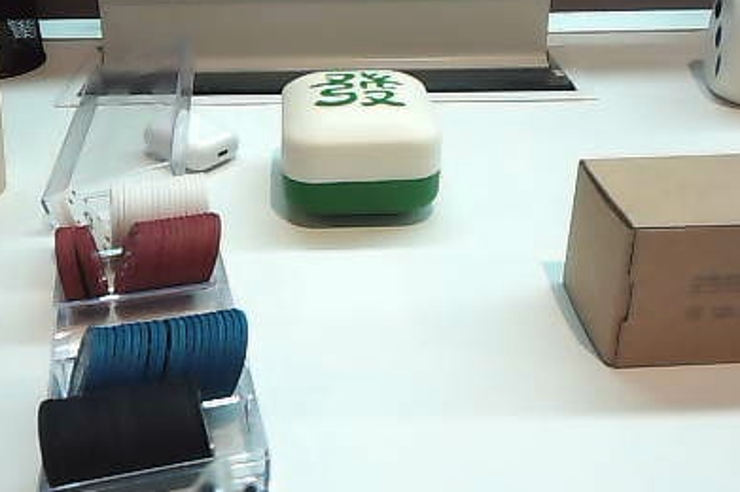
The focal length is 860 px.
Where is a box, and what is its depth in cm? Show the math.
Position in the image: (704, 258)
Edge pixels: (728, 156), (735, 360)
Span in pixels = √((735 − 728)² + (360 − 156)²) = 204 px
True span ≈ 8.8 cm
Depth = focal length × true span ÷ span in pixels = 860 × 8.8 ÷ 204 = 37.1 cm
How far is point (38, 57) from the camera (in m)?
0.715
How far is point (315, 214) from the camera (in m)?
0.465
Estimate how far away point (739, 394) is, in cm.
34.5
